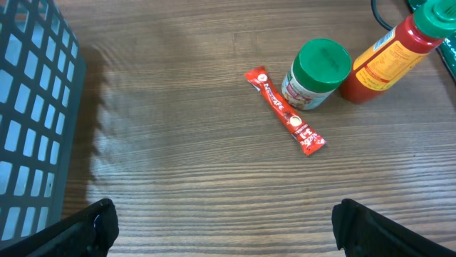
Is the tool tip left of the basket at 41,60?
Nope

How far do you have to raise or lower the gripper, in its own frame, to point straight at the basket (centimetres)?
Up: 3.1 centimetres

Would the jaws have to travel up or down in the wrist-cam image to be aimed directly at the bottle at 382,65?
Up

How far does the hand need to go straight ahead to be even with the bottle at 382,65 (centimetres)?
21.5 centimetres

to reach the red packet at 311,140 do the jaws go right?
Yep

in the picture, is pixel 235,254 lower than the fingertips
Yep

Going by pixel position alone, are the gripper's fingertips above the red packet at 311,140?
Nope

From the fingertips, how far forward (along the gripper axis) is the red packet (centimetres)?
21.4 centimetres

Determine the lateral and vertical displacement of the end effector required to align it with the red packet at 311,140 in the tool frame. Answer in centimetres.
Right: 11.6 centimetres; down: 8.4 centimetres

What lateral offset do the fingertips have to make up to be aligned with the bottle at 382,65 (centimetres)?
Right: 18.8 centimetres

